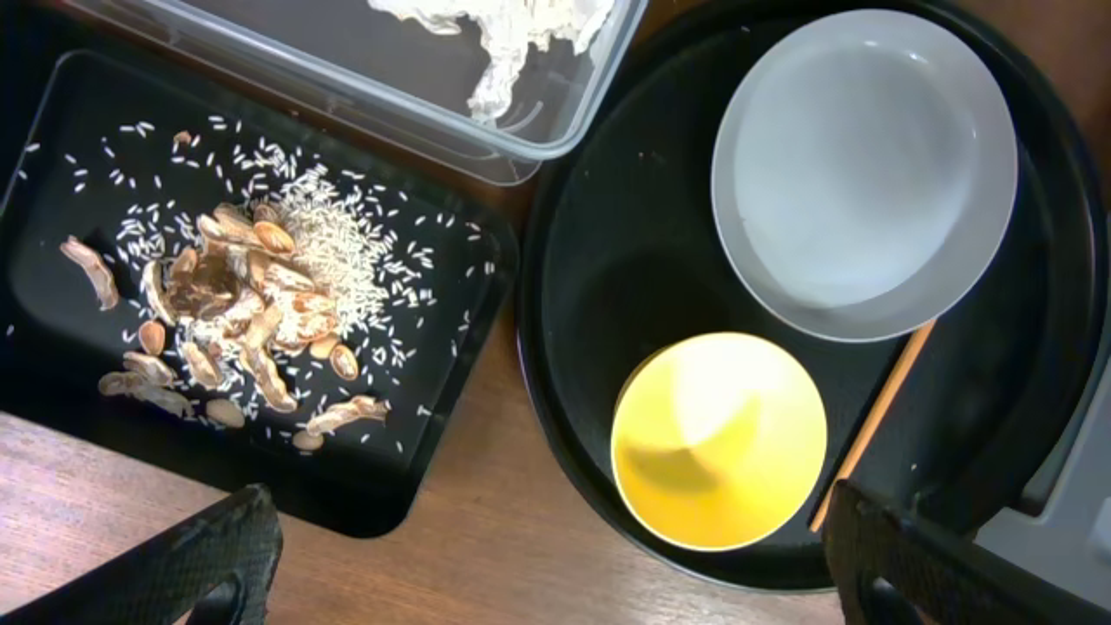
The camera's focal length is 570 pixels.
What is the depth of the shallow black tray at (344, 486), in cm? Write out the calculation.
Real span ≈ 19.5 cm
Opposite edges: (124, 451), (274, 111)
Span in pixels = √((274 - 124)² + (451 - 111)²) = 372 px
Distance from the camera = focal length × real span / span in pixels = 570 × 19.5 / 372 = 29.9 cm
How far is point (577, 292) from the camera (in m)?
0.332
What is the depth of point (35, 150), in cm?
28.9
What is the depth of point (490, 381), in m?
0.332
